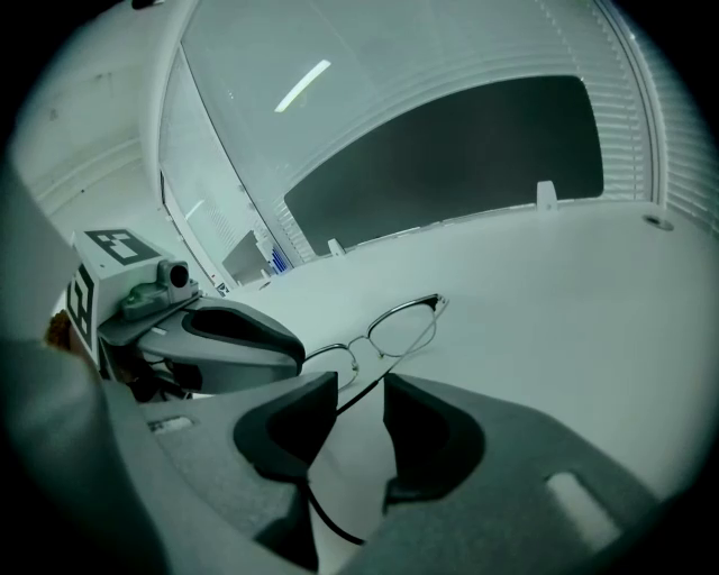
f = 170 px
When you look at this photo, can you tell me which of the two, the surface at x=500, y=313 or the surface at x=438, y=165, is positioned farther away from the camera that took it?
=> the surface at x=438, y=165
When you look at this photo, can you tell me which of the two, the surface at x=504, y=299 or the surface at x=285, y=303, is positioned farther away from the camera that took it?
=> the surface at x=285, y=303
When you look at this photo, can you tell me which of the two, the surface at x=290, y=317 or the surface at x=310, y=365, is positioned farther away from the camera that took it?
=> the surface at x=290, y=317
How far is the surface at x=309, y=272 from where the picture was taken (cm)?
=> approx. 53.8 cm
